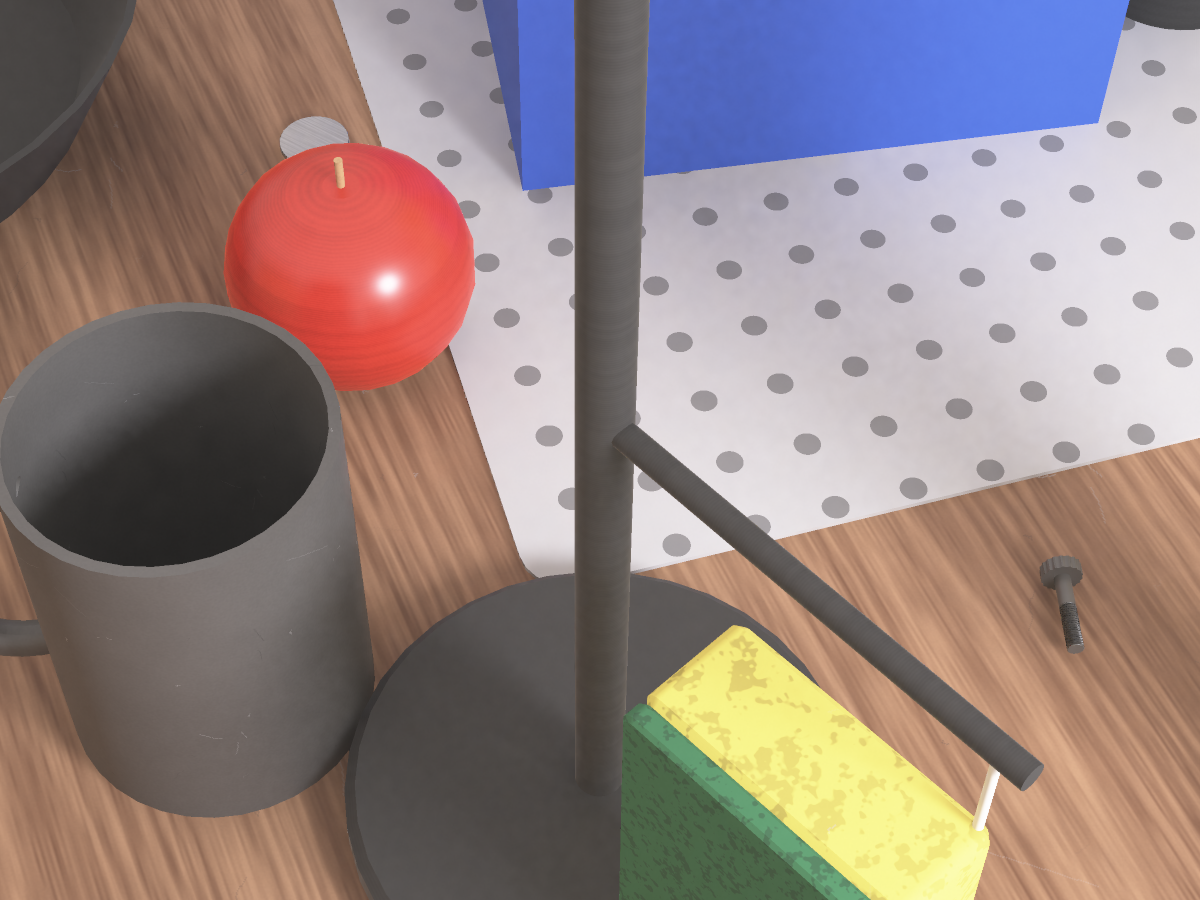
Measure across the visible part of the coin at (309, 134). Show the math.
True size ≈ 2.2 cm
Opposite edges: (279, 142), (342, 126)
Apparent size = sqrt((342 - 279)^2 + (142 - 126)^2) = 65 px
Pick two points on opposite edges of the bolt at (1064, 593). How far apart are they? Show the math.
True size ≈ 3.0 cm
Opposite edges: (1058, 556), (1075, 653)
Apparent size = sqrt((1075 - 1058)^2 + (653 - 556)^2) = 98 px
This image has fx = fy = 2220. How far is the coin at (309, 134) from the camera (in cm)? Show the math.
Depth = focal length * true size / apparent size = 2220 * 2.2 / 65 = 75.1 cm
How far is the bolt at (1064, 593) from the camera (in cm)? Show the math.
Depth = focal length * true size / apparent size = 2220 * 3.0 / 98 = 68.0 cm
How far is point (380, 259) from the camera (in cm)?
63.6
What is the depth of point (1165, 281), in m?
0.717
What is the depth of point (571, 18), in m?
0.685
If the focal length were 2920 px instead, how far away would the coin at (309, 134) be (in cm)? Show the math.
Depth = focal length * true size / apparent size = 2920 * 2.2 / 65 = 98.8 cm
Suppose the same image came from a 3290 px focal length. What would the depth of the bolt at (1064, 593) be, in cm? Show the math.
Depth = focal length * true size / apparent size = 3290 * 3.0 / 98 = 100.7 cm
